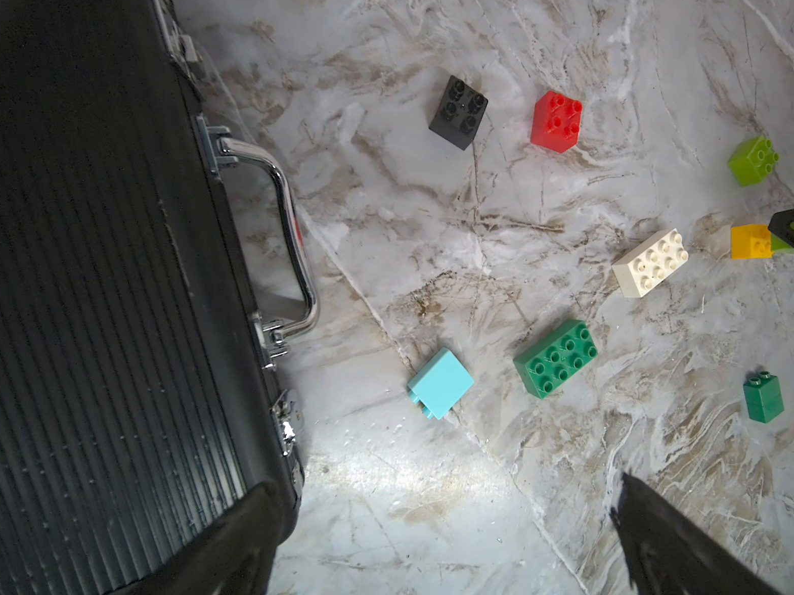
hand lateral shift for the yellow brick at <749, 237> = right: 30.3 cm
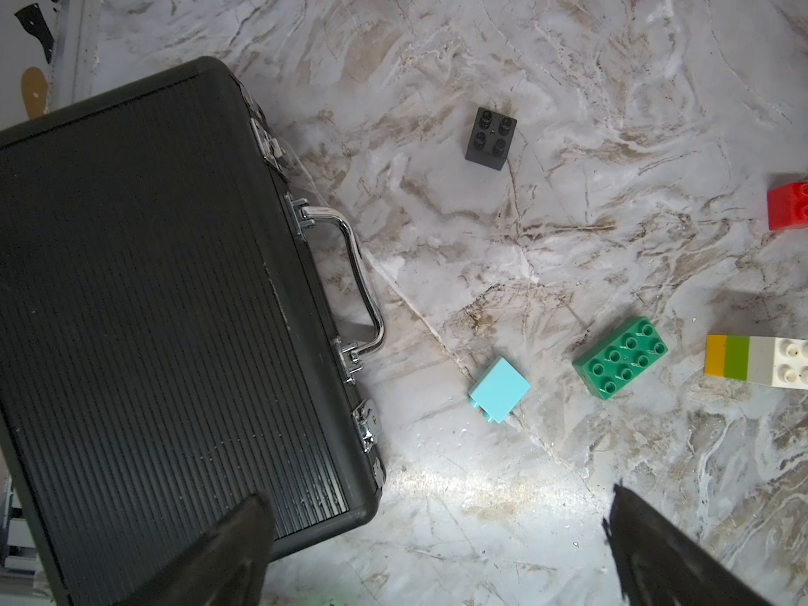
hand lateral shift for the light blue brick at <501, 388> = right: 4.8 cm
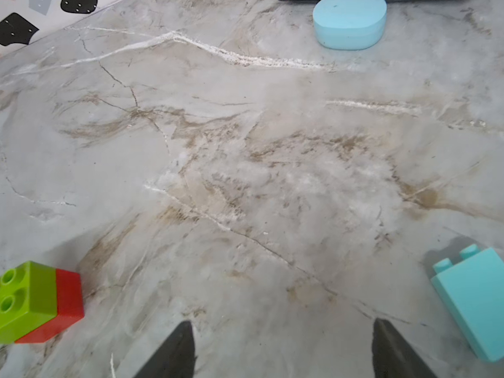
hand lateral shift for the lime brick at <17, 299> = left: 15.4 cm
